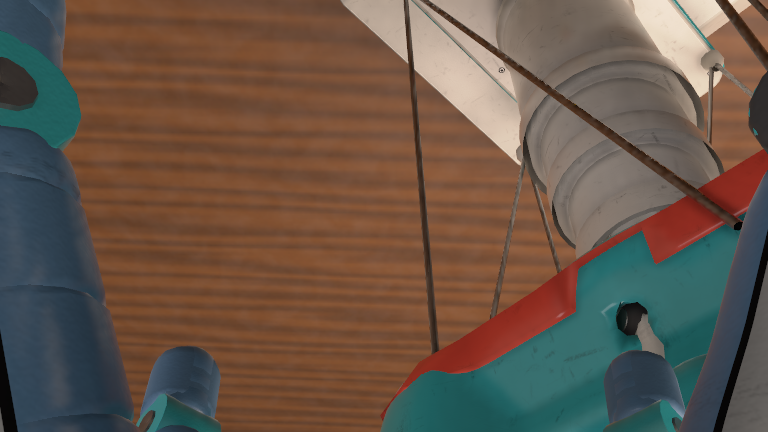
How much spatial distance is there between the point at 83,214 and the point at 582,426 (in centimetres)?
37.3

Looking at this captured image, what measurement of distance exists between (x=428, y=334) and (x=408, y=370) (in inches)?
5.69

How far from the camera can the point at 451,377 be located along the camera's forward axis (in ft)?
1.514

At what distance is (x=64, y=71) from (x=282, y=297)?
2.169 feet

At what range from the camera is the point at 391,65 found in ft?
3.935

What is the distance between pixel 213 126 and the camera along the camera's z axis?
129.0cm

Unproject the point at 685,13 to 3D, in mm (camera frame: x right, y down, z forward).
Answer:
(395, -266, 894)

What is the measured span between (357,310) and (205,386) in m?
1.455

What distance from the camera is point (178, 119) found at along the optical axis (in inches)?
50.48

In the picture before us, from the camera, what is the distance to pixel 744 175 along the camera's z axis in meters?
0.375

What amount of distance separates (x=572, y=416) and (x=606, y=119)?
28.3 cm

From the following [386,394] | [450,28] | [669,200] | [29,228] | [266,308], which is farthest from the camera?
[386,394]

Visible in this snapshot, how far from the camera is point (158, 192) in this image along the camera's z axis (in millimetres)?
1393

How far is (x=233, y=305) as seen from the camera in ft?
5.234

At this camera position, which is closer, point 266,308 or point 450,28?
point 450,28

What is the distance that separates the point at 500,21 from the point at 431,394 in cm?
56.5

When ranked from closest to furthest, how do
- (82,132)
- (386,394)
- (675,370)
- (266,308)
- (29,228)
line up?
(29,228), (675,370), (82,132), (266,308), (386,394)

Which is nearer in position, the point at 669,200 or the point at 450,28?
the point at 669,200

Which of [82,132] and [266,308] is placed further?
[266,308]

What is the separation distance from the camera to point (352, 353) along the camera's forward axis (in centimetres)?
169.0

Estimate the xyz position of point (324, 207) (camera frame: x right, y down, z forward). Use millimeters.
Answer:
(-123, -18, 1404)

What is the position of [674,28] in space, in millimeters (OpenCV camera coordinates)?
(381, -246, 894)

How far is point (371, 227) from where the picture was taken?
1433mm
